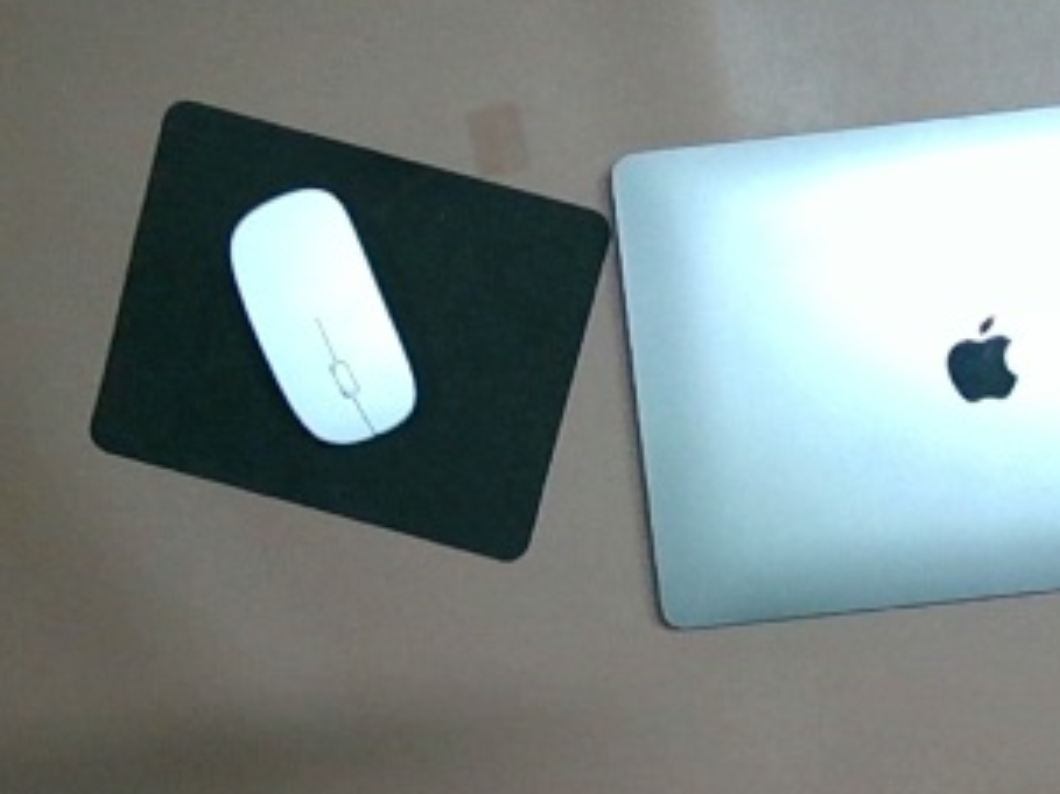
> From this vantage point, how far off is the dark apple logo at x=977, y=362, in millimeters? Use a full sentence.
Seen from the camera, the dark apple logo at x=977, y=362 lies at a depth of 599 millimeters.
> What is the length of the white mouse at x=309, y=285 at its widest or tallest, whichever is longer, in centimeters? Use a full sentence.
In the real world, the longest dimension of the white mouse at x=309, y=285 is about 11.2 centimeters.
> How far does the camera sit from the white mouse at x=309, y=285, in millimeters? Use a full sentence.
The distance between the lens and the white mouse at x=309, y=285 is 587 millimeters.
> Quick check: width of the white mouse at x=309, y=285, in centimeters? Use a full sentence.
The span of the white mouse at x=309, y=285 from edge to edge is 5.6 centimeters.
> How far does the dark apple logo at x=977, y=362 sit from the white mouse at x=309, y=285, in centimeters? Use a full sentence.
The 3D distance between the white mouse at x=309, y=285 and the dark apple logo at x=977, y=362 comes to 29.4 centimeters.
